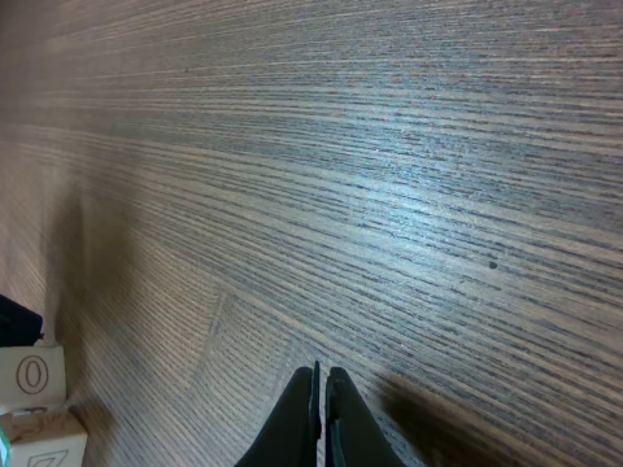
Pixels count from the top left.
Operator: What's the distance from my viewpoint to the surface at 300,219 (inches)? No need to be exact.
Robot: The surface at 300,219 sits about 5 in away.
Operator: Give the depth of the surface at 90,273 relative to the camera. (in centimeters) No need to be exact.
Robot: It's about 22 cm away.
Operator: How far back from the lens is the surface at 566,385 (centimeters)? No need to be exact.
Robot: It's 8 cm away.
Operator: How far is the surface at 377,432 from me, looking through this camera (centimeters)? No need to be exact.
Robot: The camera is 6 cm from the surface at 377,432.
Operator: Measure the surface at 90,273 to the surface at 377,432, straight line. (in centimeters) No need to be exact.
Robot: It's about 20 cm.
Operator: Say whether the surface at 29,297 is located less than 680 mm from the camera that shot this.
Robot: yes
